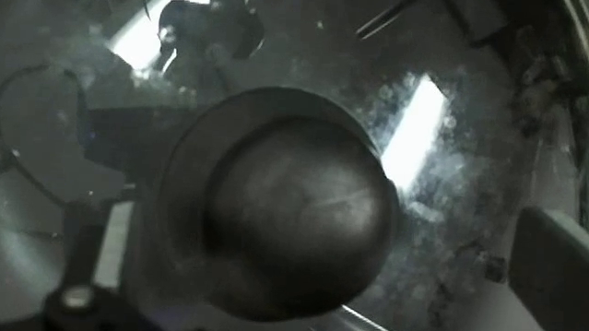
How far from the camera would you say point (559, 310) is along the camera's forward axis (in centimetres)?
15.1

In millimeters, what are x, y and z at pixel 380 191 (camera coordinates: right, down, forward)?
(19, 6, 156)

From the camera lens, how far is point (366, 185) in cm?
15.4

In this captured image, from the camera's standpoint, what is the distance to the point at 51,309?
108 mm

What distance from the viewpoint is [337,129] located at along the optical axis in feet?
0.520

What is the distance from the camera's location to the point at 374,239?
0.155 metres

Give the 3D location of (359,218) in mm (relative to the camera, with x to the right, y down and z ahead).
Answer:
(14, 12, 153)

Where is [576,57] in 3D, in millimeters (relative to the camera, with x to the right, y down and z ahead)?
(87, -34, 227)

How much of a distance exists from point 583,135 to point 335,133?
0.109 metres

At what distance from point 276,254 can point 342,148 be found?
0.028m

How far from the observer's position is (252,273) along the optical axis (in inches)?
6.00

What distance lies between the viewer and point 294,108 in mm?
162

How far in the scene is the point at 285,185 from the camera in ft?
0.494

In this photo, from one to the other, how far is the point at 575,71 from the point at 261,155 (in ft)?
0.407

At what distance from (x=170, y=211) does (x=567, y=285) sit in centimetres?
8.9

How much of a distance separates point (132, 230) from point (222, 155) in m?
0.031

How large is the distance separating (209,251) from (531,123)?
130 millimetres

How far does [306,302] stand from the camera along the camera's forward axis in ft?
0.509
